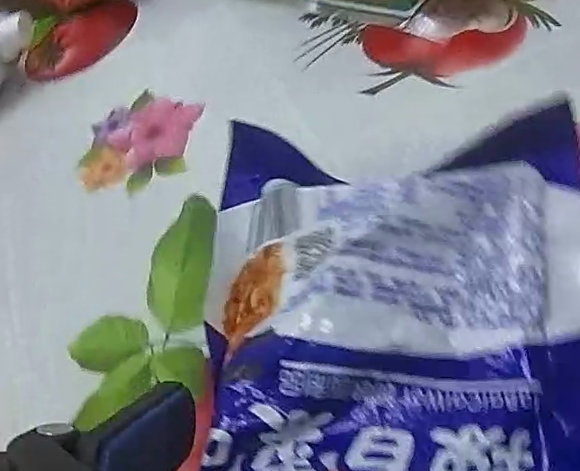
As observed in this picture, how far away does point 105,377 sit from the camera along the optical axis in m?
0.20

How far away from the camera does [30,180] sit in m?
0.28

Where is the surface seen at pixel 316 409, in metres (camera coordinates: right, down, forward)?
(0.005, 0.037, 0.141)

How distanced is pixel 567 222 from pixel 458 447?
0.07 m

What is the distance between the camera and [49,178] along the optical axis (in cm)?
27.5

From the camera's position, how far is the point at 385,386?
0.14 m

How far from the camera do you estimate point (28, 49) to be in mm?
348

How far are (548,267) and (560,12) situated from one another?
0.479 ft

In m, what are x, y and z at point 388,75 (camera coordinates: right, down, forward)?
(0.037, -0.062, 0.251)

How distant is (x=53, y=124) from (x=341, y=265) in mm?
197

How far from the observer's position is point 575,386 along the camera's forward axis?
0.14 m

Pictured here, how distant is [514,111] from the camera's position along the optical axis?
221 mm

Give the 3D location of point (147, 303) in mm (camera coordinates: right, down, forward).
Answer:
(-47, 22, 216)

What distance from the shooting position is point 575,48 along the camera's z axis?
9.13 inches

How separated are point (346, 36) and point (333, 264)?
0.15 metres

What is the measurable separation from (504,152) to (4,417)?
0.576 ft

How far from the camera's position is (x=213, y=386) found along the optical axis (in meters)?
0.18

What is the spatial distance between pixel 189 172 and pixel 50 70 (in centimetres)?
13.2
